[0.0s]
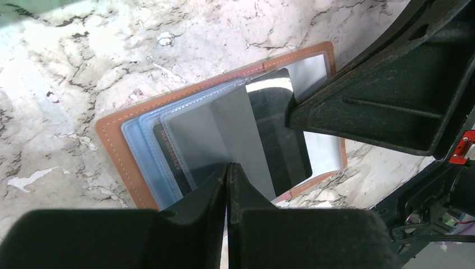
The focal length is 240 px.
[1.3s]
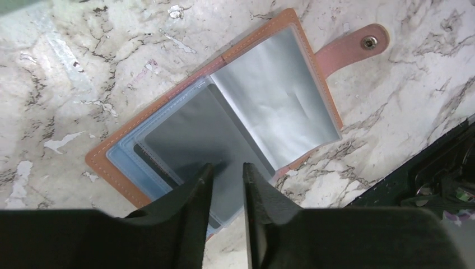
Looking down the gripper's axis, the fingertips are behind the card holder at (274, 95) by 0.042 meters.
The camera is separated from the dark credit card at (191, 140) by 0.150 meters.
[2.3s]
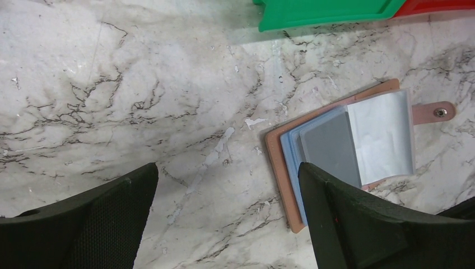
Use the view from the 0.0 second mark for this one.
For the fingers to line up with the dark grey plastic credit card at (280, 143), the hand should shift 0.035 meters to the right.
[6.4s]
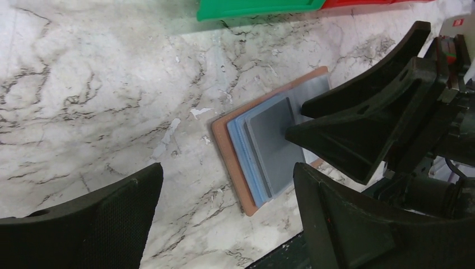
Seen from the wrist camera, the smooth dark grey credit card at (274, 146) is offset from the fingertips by 0.042 meters to the right.
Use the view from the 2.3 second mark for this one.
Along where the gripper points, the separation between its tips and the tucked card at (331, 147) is 0.053 meters.
